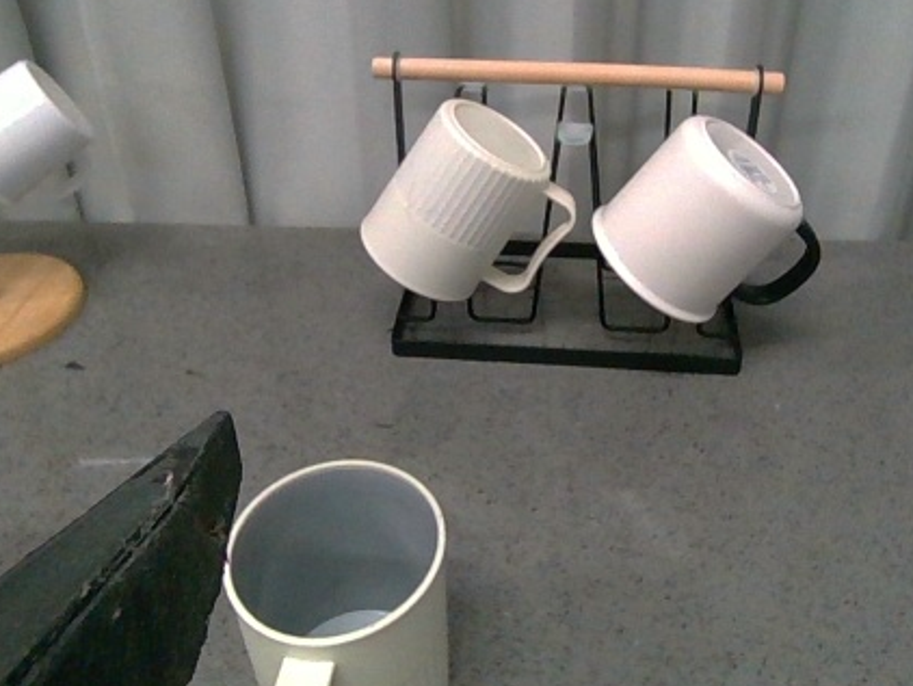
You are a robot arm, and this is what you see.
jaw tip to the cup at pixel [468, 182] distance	0.385 meters
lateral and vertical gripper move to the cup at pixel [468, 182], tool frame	0.030 meters left, then 0.142 meters down
